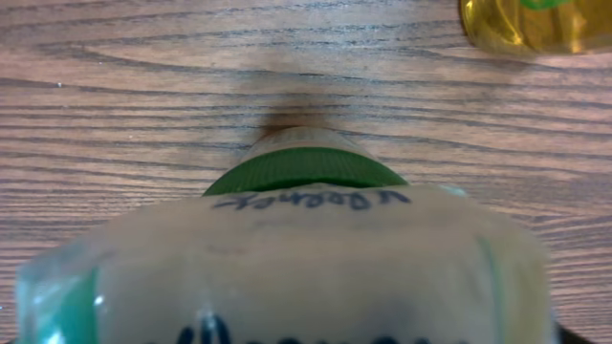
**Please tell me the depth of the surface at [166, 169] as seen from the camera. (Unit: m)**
Roughly 0.134 meters.

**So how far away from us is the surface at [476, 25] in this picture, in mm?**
114 millimeters from the camera.

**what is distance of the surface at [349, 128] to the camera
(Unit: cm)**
Looks like 13.2 centimeters.

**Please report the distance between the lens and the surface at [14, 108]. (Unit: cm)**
Around 12.7 centimeters.

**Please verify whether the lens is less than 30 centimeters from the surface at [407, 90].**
Yes

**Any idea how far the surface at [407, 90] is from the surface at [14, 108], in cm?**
Roughly 16.3 centimeters.

